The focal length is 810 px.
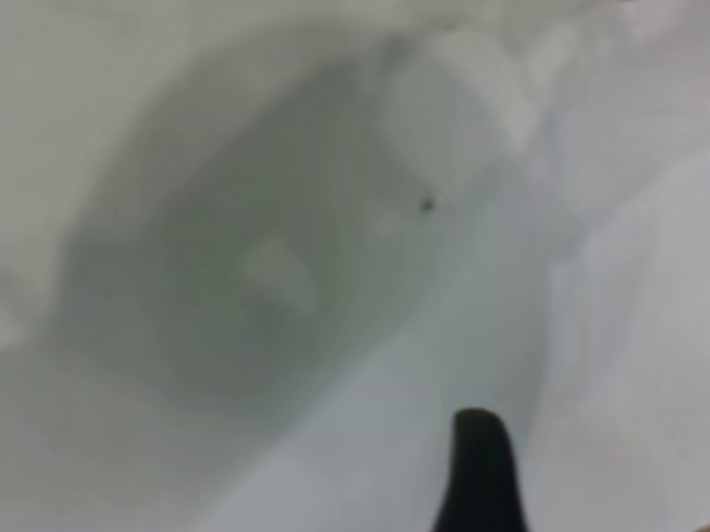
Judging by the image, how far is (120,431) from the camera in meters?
0.230

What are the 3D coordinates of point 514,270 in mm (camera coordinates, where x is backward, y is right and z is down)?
(-335, 66, 2)

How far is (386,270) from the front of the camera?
292mm

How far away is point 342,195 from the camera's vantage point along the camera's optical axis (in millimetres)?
279

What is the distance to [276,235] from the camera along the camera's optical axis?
10.34 inches

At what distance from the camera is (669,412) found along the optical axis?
411 mm

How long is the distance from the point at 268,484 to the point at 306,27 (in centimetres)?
14.9

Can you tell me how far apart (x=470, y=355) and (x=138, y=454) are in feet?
0.454

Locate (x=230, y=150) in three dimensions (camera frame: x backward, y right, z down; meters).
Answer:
(-0.252, -0.038, -0.036)

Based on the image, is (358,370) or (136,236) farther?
(358,370)

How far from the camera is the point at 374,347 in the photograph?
28.8 cm

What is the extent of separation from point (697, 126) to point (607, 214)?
0.094m

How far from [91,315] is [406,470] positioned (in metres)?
0.131

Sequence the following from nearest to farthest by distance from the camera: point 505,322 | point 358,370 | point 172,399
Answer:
point 172,399 < point 358,370 < point 505,322

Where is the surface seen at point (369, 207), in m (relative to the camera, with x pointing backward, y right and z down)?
(-0.287, 0.005, -0.021)

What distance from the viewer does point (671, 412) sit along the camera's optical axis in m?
0.413

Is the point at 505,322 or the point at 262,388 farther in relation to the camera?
the point at 505,322

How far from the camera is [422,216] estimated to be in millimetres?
303

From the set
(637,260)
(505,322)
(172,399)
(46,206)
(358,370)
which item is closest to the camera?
(46,206)

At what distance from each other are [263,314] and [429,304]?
7.3 cm

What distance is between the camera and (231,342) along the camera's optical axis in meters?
0.252

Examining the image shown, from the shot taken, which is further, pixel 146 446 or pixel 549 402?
pixel 549 402

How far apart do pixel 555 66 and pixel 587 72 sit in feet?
0.076
